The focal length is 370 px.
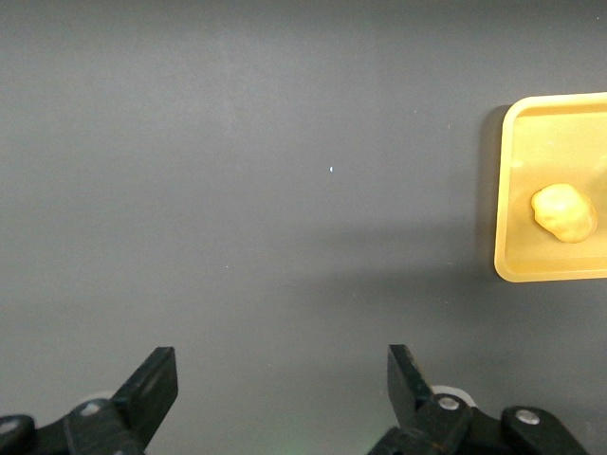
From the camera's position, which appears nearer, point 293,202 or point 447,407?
point 447,407

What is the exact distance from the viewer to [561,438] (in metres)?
0.090

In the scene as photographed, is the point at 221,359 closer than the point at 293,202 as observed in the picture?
No

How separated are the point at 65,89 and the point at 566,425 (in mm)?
964

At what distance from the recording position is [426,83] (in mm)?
511

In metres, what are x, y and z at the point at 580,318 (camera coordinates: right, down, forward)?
(0.444, 0.140, 0.589)

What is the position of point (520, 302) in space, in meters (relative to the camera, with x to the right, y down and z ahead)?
(0.342, 0.114, 0.583)

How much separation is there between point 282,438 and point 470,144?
0.577 m

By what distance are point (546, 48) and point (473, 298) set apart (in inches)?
14.62

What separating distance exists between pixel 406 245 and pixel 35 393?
67.5 centimetres

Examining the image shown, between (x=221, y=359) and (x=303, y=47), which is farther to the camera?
(x=221, y=359)

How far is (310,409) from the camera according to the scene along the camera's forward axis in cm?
63.1

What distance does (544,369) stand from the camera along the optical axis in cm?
60.9

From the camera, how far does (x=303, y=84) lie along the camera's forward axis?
0.512 metres

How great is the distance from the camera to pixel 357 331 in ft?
1.957

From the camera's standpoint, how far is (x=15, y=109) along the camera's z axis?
0.522 metres

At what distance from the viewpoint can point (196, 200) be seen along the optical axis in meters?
0.551
